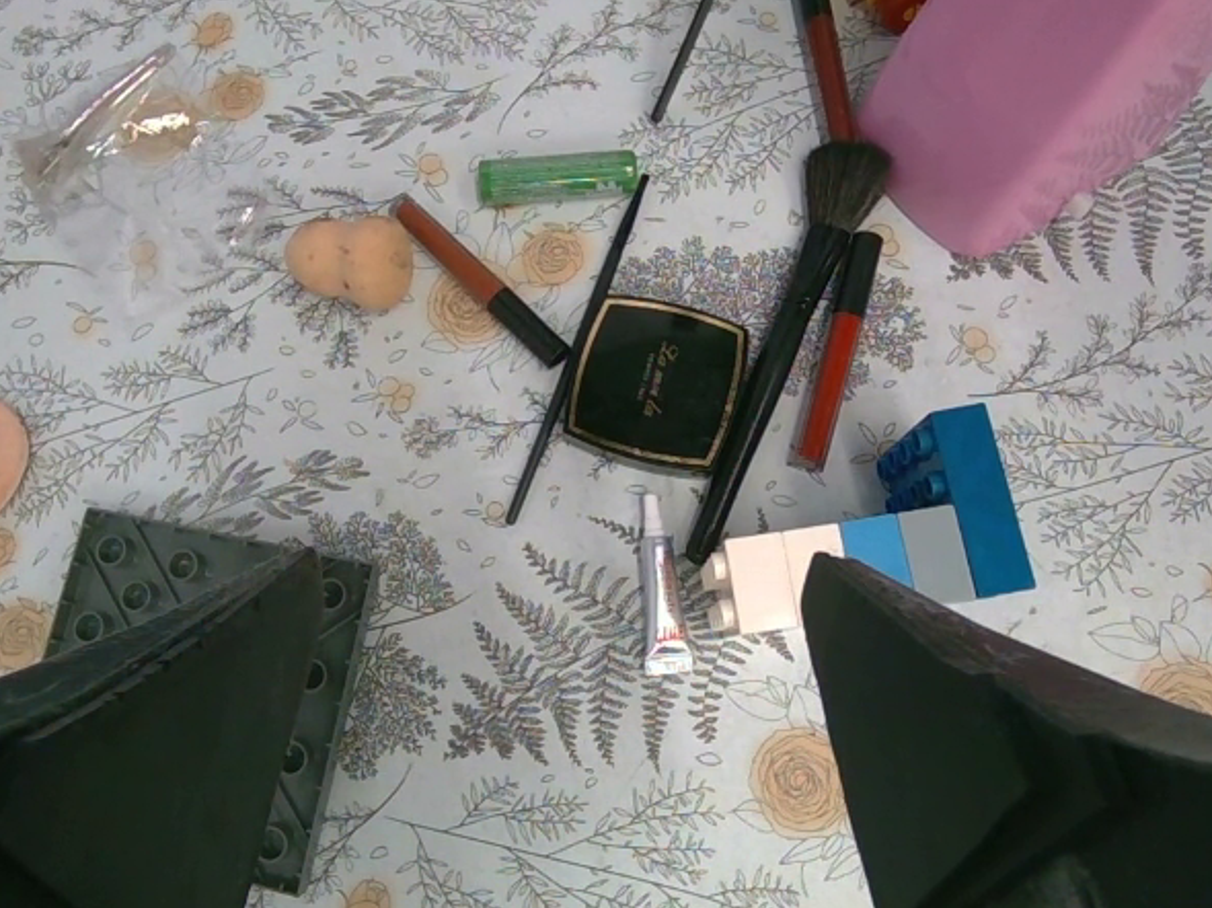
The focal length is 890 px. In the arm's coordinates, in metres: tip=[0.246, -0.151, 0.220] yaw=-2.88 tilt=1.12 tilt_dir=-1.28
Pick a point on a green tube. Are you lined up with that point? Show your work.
Green tube: pixel (598, 173)
Going straight down, the gripper lands at: (593, 639)
Gap right in the image ≈ 0.005 m
Gap up in the image ≈ 0.195 m
Image right, in the arm's axes = (cos(yaw), sin(yaw)) = (cos(-2.88), sin(-2.88)) = (-0.966, -0.259)
Image up, in the arm's axes = (-sin(yaw), cos(yaw)) = (0.259, -0.966)
Move = gap right × image right + gap up × image up = 0.005 × (-0.966, -0.259) + 0.195 × (0.259, -0.966) = (0.046, -0.190) m
Goal = tip + move = (0.246, -0.151) + (0.046, -0.190) = (0.292, -0.341) m
Distance to move = √(0.046² + (-0.190)²) = 0.195 m
Lined up (within 0.02 m)? 0.195 ≥ 0.02, so no
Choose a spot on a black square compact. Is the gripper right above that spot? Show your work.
Black square compact: pixel (664, 354)
Going straight down, the gripper lands at: (593, 639)
Gap right in the image ≈ 0.030 m
Gap up in the image ≈ 0.111 m
Image right, in the arm's axes = (cos(yaw), sin(yaw)) = (cos(-2.88), sin(-2.88)) = (-0.966, -0.259)
Image up, in the arm's axes = (-sin(yaw), cos(yaw)) = (0.259, -0.966)
Move = gap right × image right + gap up × image up = 0.030 × (-0.966, -0.259) + 0.111 × (0.259, -0.966) = (0.000, -0.115) m
Goal = tip + move = (0.246, -0.151) + (0.000, -0.115) = (0.246, -0.266) m
Distance to move = √(0.000² + (-0.115)²) = 0.115 m
Lined up (within 0.02 m)? 0.115 ≥ 0.02, so no
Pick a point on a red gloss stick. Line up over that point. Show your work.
Red gloss stick: pixel (863, 251)
Going straight down, the gripper lands at: (593, 639)
Gap right in the image ≈ 0.113 m
Gap up in the image ≈ 0.156 m
Image right, in the arm's axes = (cos(yaw), sin(yaw)) = (cos(-2.88), sin(-2.88)) = (-0.966, -0.259)
Image up, in the arm's axes = (-sin(yaw), cos(yaw)) = (0.259, -0.966)
Move = gap right × image right + gap up × image up = 0.113 × (-0.966, -0.259) + 0.156 × (0.259, -0.966) = (-0.069, -0.180) m
Goal = tip + move = (0.246, -0.151) + (-0.069, -0.180) = (0.177, -0.331) m
Distance to move = √((-0.069)² + (-0.180)²) = 0.193 m
Already lined up (within 0.02 m)? 0.193 ≥ 0.02, so no
